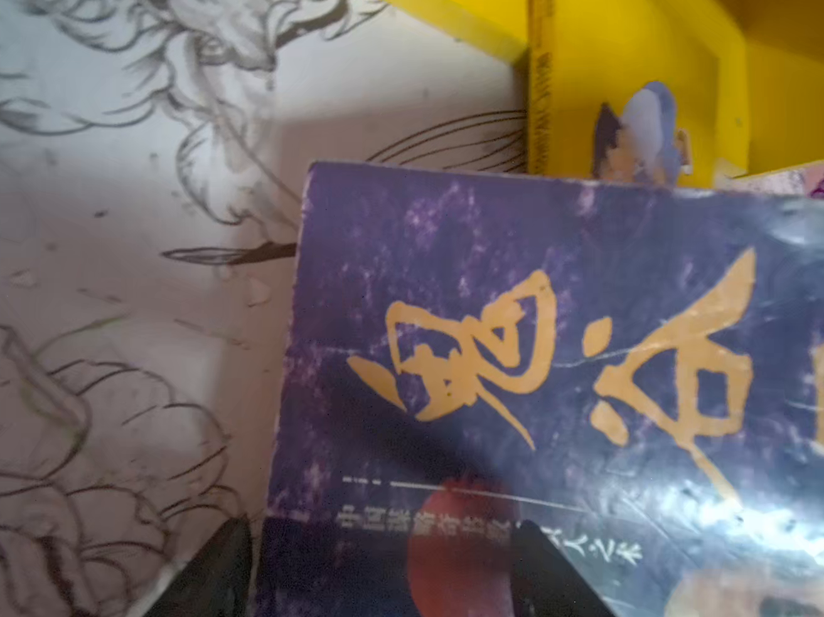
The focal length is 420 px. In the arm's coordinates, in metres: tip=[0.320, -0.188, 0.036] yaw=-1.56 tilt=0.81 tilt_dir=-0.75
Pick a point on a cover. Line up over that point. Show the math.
Cover: at (647, 360)
Where the gripper would land: (375, 547)
Gap right in the picture ≈ 0.045 m
Gap up in the picture ≈ 0.039 m
Picture right, in the arm's axes = (cos(yaw), sin(yaw)) = (cos(-1.56), sin(-1.56)) = (0.011, -1.000)
Picture up, in the arm's axes = (-sin(yaw), cos(yaw)) = (1.000, 0.011)
Move = gap right · picture right + gap up · picture up = 0.045 · (0.011, -1.000) + 0.039 · (1.000, 0.011) = (0.039, -0.045) m
Target = tip + move = (0.320, -0.188) + (0.039, -0.045) = (0.359, -0.233) m
Length of the move = √(0.039² + (-0.045)²) = 0.060 m
Lined up before moving (within 0.02 m)? 0.060 ≥ 0.02, so no
